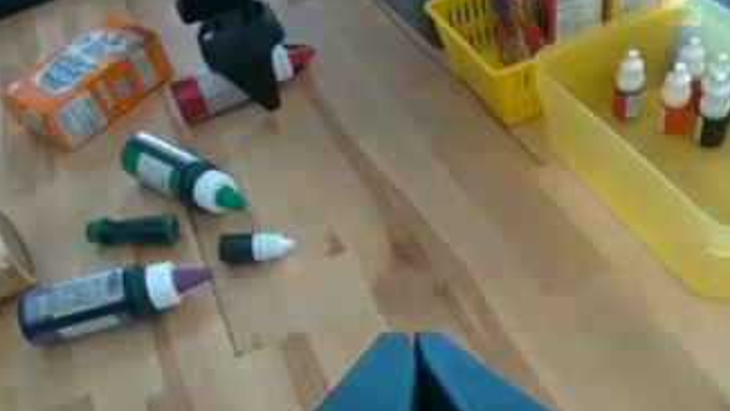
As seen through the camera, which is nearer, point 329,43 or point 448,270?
point 448,270

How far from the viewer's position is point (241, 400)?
15.71 inches

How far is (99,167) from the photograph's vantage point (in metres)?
0.57

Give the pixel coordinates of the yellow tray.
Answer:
(695, 185)

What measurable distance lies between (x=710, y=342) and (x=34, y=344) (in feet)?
1.27

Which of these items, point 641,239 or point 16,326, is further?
point 16,326

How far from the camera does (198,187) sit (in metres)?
0.49

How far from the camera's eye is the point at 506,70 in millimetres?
474

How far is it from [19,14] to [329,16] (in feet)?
1.22

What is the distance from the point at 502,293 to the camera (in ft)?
1.38

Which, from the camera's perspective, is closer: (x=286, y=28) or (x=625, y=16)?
(x=625, y=16)

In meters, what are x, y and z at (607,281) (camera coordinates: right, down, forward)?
(0.137, 0.044, 0.413)

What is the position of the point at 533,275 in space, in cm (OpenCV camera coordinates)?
(9.8, 4.1, 42.6)

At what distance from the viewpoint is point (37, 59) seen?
71.9 centimetres

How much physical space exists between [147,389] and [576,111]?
11.75 inches

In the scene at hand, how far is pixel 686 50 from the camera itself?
471 mm

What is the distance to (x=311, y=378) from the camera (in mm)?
402

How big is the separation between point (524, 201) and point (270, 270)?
6.61 inches
